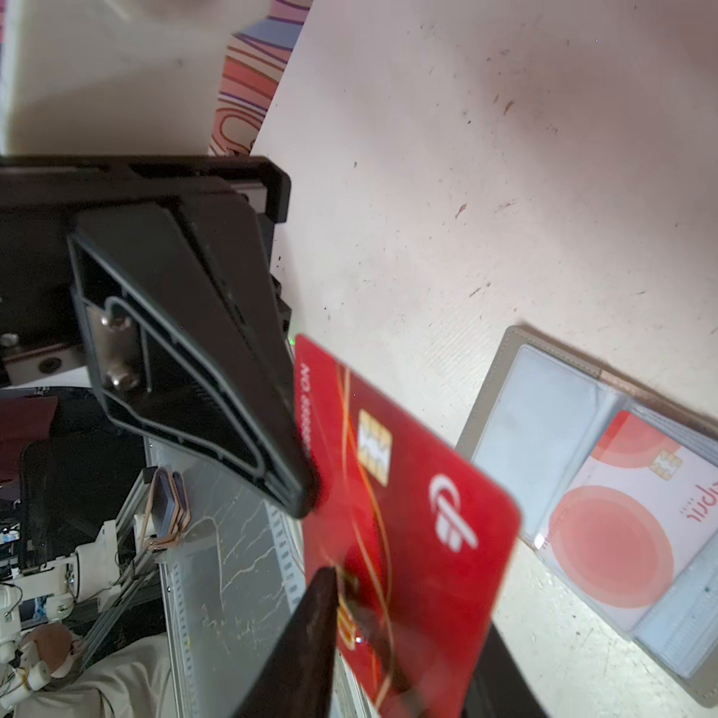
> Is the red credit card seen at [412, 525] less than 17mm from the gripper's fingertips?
no
